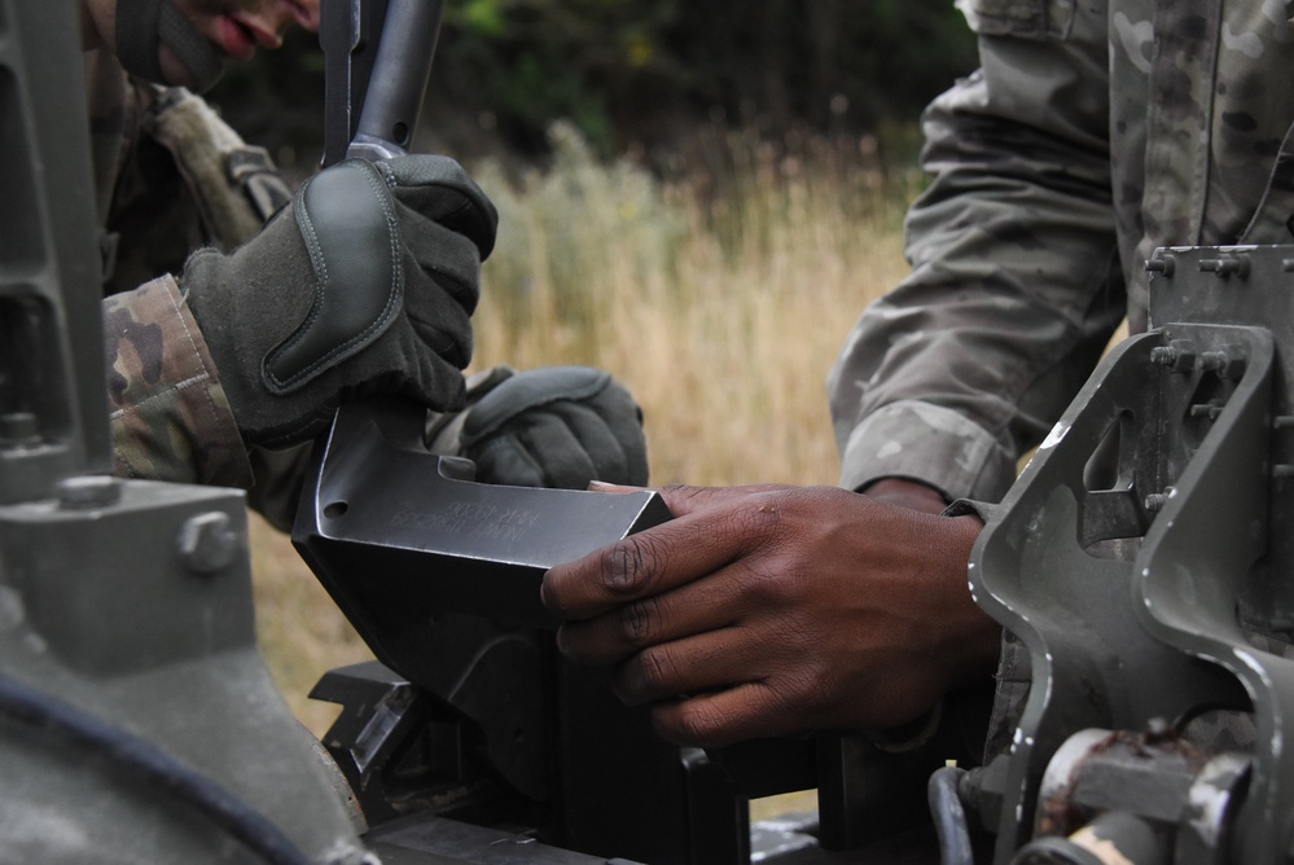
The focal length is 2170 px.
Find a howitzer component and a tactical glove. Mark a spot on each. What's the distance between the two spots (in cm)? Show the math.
Howitzer component: at (438, 534), depth: about 77.5 cm
Tactical glove: at (346, 295), depth: about 80.4 cm
Gap in the image plane: about 9.5 cm
Depth gap = 80.4 - 77.5 = 2.9 cm
Straight-line distance = sqrt(gap in the image plane^2 + depth gap^2) = sqrt(9.5^2 + 2.9^2) = 9.9 cm
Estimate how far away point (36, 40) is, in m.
0.569
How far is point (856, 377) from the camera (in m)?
1.049
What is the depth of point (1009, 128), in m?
1.044
